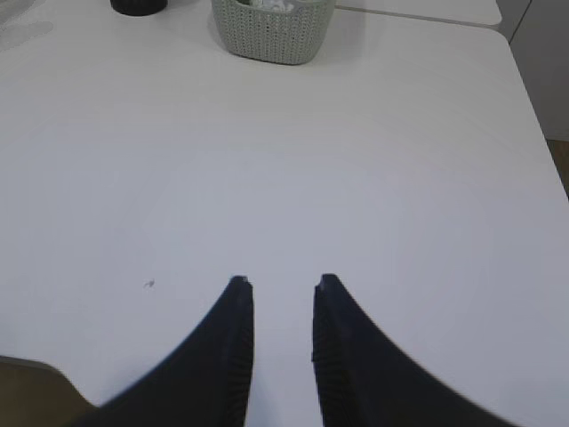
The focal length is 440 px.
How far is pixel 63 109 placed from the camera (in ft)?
1.588

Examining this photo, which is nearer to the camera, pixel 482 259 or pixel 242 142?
pixel 482 259

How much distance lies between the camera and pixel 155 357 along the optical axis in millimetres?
324

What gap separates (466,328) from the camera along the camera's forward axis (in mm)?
354

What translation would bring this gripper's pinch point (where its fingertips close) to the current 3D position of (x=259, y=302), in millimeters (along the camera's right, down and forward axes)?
(-21, 61, 235)

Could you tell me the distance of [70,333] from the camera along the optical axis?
1.085 feet

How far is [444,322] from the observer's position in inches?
14.01

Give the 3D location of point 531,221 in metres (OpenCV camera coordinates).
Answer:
(0.238, 0.025, 0.429)

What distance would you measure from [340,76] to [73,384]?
442 millimetres

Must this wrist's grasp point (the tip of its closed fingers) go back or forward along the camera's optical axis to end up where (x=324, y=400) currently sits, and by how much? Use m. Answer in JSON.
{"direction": "back", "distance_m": 0.019}

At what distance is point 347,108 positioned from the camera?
1.711 ft

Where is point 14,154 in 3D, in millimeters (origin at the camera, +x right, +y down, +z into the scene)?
(-270, -42, 438)

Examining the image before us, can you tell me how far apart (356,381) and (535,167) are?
48.7 cm

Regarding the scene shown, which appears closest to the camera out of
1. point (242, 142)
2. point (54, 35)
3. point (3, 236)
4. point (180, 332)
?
point (180, 332)

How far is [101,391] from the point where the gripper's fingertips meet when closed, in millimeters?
251

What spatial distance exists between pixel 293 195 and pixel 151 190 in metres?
0.137

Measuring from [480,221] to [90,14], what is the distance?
56.7 cm

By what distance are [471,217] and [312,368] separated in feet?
0.715

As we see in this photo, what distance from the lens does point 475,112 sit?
53.3cm

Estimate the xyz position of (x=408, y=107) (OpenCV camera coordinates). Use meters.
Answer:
(0.148, -0.108, 0.530)

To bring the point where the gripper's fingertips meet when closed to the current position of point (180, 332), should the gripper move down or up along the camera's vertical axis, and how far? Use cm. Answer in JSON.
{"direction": "down", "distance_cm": 7.9}

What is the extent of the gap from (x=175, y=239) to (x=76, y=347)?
112 millimetres

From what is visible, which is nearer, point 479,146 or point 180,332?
point 180,332

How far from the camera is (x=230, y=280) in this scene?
1.153 ft

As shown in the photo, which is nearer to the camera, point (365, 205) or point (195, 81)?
point (365, 205)

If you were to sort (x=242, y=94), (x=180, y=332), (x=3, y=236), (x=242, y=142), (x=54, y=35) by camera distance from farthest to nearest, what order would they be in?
1. (x=54, y=35)
2. (x=242, y=94)
3. (x=242, y=142)
4. (x=3, y=236)
5. (x=180, y=332)

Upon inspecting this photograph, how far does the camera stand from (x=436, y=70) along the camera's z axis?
0.585 m
